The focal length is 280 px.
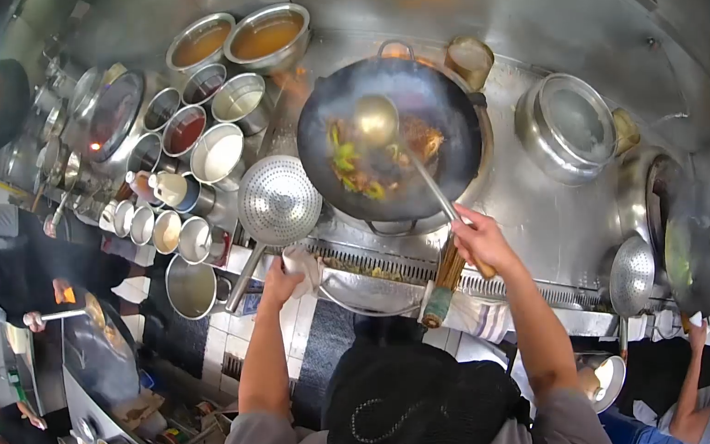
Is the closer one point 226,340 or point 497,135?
point 497,135

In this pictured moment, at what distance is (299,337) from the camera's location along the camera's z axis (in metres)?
1.446

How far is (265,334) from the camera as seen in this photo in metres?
0.492

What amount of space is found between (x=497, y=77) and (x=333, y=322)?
135.9 centimetres

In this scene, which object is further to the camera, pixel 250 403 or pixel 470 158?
pixel 470 158

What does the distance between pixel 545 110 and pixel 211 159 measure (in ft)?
3.256

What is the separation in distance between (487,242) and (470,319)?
0.273 meters

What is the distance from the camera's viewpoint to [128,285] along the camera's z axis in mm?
1709

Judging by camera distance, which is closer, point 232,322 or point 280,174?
point 280,174

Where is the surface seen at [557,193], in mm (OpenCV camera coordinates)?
(643, -91, 731)

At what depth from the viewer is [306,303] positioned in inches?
57.40

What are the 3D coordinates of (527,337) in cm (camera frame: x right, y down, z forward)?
(26.8, 18.0, 35.6)

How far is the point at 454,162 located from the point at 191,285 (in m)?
1.054

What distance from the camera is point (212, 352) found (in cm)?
146.0

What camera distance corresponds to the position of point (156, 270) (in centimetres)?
164.7

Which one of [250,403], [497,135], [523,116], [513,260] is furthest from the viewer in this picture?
[497,135]

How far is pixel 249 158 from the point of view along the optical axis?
741 mm

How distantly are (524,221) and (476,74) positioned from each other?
48.3 cm

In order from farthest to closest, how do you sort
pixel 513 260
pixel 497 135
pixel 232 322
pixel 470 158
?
pixel 232 322 → pixel 497 135 → pixel 470 158 → pixel 513 260

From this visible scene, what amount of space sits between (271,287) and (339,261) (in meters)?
0.233

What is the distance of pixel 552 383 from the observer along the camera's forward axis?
0.290 meters

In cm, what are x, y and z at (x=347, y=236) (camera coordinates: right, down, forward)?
(-2.0, 3.9, 78.6)

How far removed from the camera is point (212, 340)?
58.59 inches
